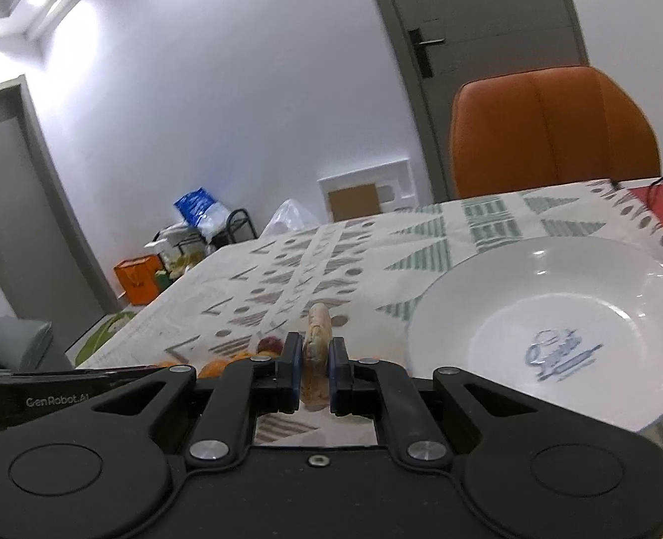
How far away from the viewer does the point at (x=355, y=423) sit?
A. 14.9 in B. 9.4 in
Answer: B
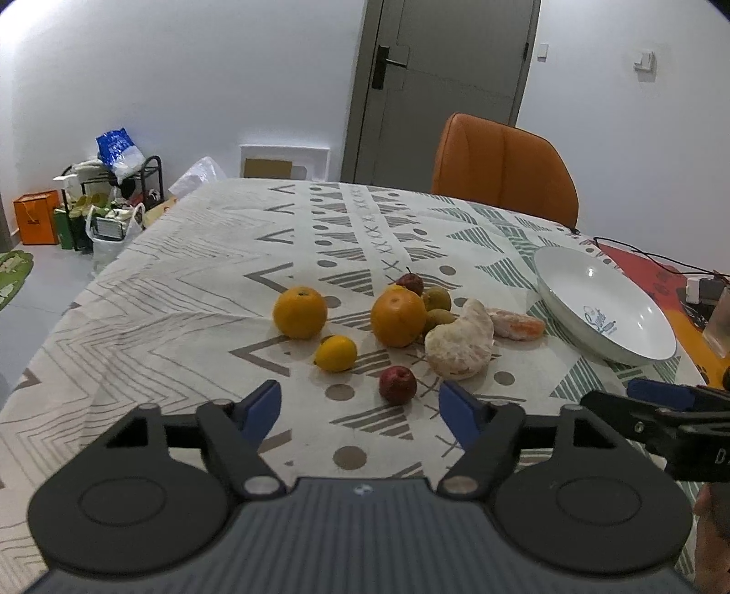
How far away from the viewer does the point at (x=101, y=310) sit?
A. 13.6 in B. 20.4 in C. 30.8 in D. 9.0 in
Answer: D
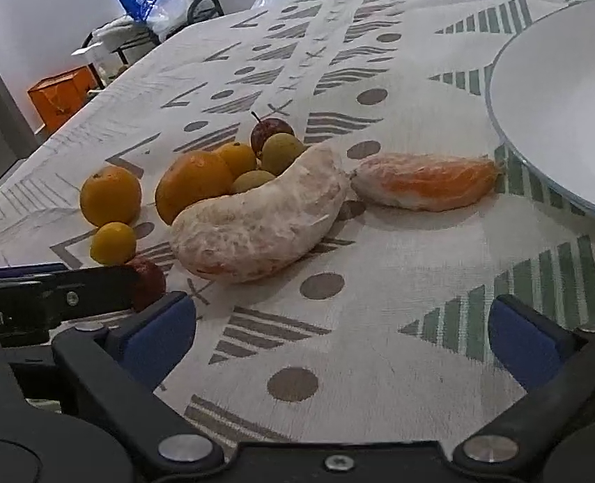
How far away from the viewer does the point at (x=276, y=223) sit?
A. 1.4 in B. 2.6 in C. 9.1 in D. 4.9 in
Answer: C
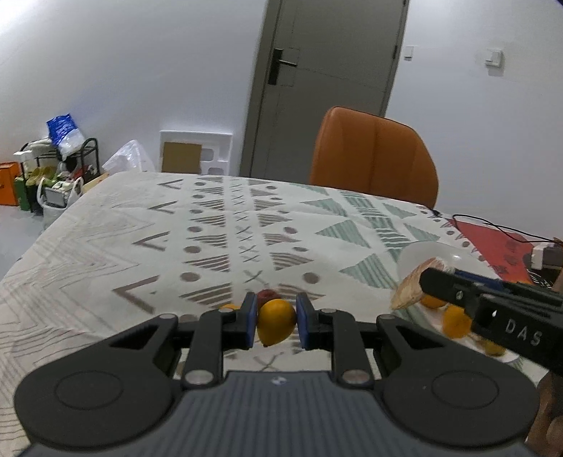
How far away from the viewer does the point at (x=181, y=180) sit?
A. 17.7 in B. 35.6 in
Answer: A
